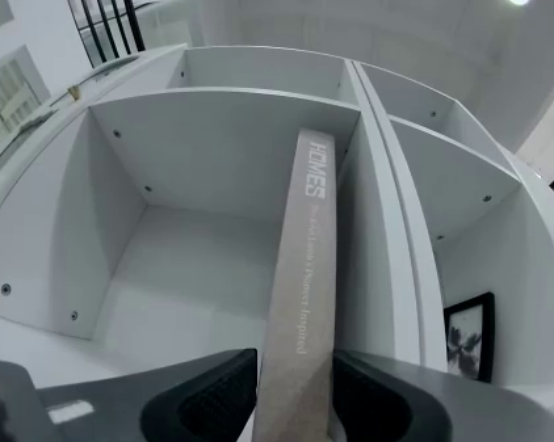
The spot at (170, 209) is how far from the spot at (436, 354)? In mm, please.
478 mm
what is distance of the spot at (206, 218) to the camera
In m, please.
0.404 m
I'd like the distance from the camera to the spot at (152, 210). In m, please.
0.412 m
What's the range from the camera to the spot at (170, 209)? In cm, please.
41.4 cm
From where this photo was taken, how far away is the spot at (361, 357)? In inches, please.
2.9 in
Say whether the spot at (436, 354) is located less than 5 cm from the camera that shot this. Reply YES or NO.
NO
